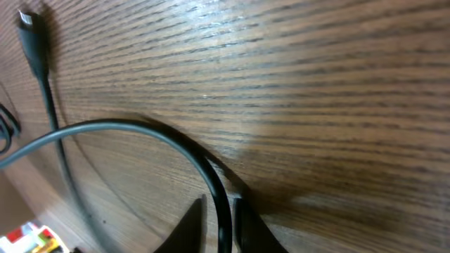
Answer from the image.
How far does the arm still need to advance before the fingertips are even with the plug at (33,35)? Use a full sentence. The forward offset of the plug at (33,35) from the gripper's fingertips along the gripper's pointing direction is 6.1 cm.
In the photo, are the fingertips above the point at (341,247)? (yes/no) Yes.
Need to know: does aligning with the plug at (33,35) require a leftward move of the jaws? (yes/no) yes
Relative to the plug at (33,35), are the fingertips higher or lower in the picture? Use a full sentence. In the picture, the fingertips appear lower than the plug at (33,35).
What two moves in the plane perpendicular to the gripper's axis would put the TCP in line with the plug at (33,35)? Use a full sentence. To line the gripper up with the plug at (33,35) in its own frame, it should move 10.4 cm left and 6.5 cm up.
